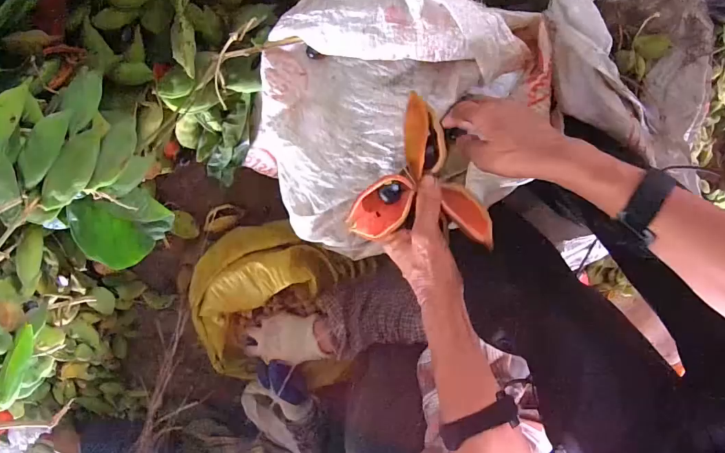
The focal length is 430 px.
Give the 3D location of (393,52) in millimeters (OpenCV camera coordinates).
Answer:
(27, -180, 412)

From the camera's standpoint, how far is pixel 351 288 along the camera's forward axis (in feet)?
2.143

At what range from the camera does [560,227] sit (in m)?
0.580

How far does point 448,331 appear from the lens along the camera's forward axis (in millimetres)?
359

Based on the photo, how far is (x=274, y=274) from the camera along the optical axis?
2.144 ft

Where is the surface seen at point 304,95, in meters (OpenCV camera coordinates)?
(-0.070, -0.153, 0.475)

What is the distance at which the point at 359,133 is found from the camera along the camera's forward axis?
446mm

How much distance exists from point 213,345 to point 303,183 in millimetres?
543

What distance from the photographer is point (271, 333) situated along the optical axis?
2.253 feet

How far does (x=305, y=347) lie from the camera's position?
0.645 meters

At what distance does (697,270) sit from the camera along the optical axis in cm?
23.6

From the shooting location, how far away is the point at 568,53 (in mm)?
381

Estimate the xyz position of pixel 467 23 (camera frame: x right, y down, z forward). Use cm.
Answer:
(9.4, -20.1, 37.0)
